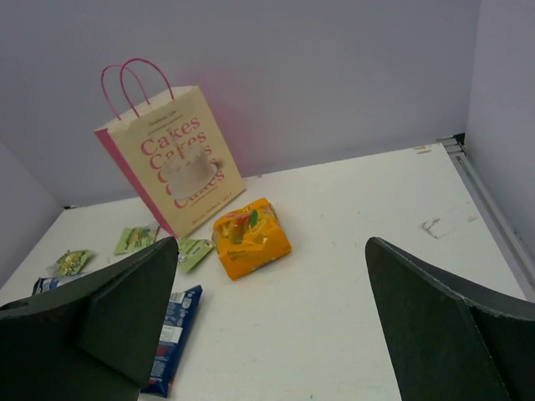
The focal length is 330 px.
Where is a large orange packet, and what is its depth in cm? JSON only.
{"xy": [249, 238], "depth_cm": 61.3}
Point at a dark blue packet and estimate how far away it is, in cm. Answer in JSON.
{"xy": [182, 304], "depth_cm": 57.1}
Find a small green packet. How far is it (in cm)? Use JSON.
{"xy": [136, 238], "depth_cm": 80.2}
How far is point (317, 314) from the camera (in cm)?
53.1
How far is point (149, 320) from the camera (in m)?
0.115
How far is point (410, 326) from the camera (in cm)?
10.2
